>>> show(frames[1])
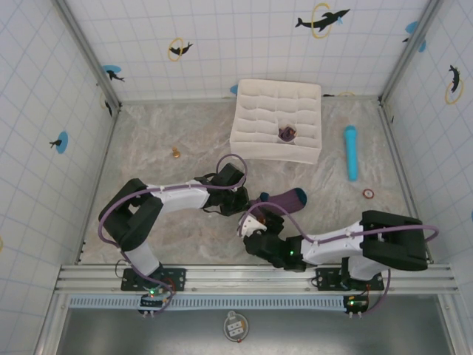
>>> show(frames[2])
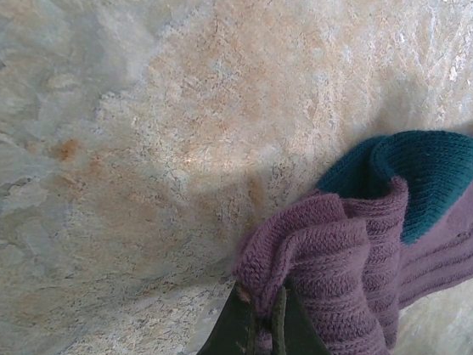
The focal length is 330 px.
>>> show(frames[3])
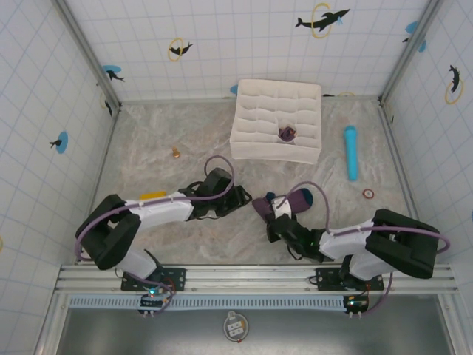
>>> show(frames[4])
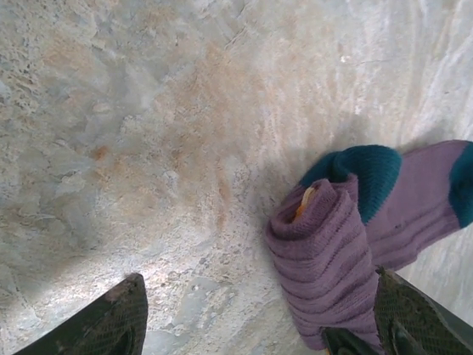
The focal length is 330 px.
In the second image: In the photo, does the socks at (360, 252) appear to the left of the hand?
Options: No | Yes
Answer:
No
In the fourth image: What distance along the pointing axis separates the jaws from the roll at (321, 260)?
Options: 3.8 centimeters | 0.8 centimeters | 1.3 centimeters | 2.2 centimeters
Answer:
3.8 centimeters
